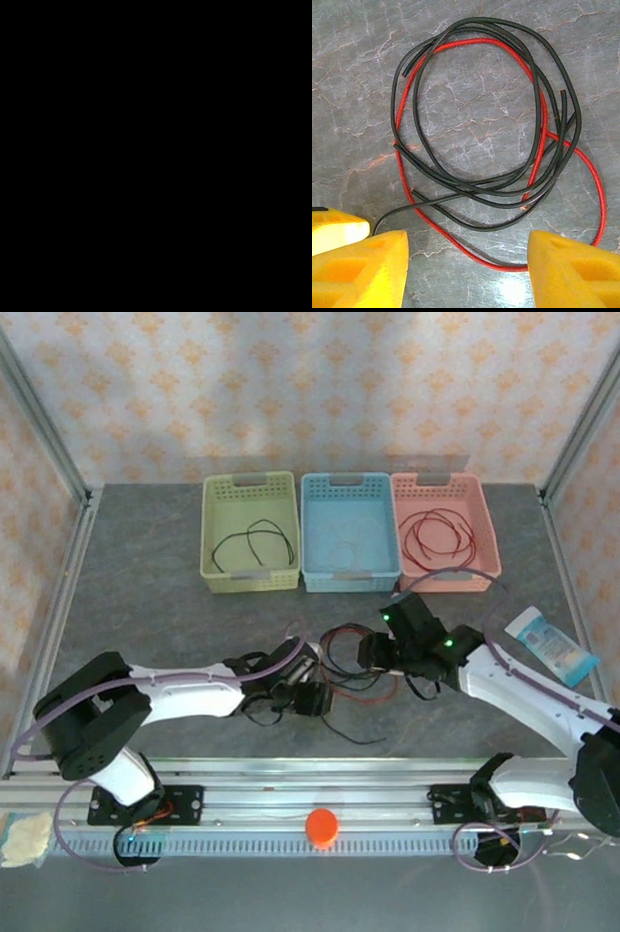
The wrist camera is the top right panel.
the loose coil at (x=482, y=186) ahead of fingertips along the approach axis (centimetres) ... 9
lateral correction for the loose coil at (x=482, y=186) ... right
